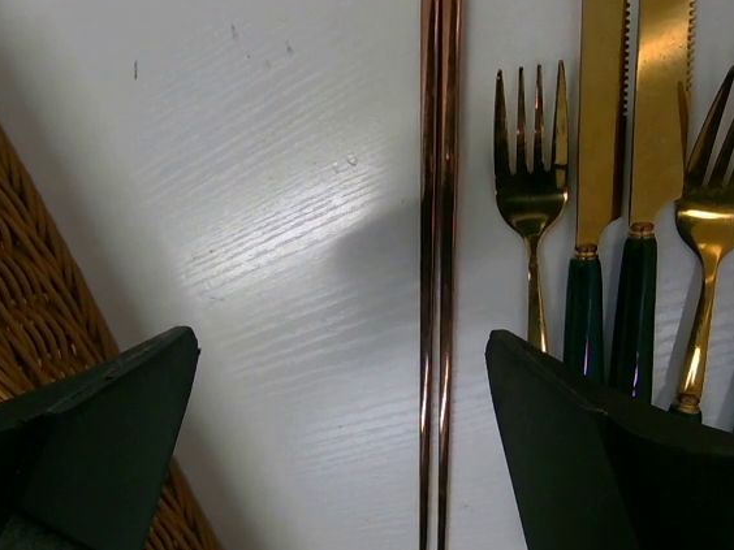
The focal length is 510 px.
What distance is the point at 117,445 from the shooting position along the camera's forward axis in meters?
0.101

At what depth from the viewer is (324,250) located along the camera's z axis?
203mm

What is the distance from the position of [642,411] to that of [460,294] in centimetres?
10.9

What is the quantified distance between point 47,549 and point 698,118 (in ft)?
0.645

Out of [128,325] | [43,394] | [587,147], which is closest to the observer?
[43,394]

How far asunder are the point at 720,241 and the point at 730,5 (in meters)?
0.070

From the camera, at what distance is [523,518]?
11.7cm

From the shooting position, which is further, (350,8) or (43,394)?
(350,8)

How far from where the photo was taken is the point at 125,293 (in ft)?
0.765

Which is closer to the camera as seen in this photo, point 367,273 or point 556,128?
point 556,128

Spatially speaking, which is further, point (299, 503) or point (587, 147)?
point (299, 503)

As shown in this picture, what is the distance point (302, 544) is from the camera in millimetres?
246

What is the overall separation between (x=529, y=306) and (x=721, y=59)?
0.316ft

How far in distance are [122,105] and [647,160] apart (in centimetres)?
19.9

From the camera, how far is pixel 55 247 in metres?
0.228

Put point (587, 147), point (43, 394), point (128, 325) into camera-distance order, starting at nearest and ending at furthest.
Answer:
1. point (43, 394)
2. point (587, 147)
3. point (128, 325)

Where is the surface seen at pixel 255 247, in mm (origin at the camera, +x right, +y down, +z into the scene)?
(-46, -11, 210)

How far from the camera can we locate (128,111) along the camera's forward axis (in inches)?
8.21

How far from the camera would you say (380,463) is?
22.3 cm

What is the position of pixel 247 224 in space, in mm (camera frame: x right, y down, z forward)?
(-49, -21, 208)

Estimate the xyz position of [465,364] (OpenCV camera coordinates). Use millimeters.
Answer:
(38, 35, 201)

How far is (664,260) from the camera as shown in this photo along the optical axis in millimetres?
173

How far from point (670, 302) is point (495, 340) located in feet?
0.254
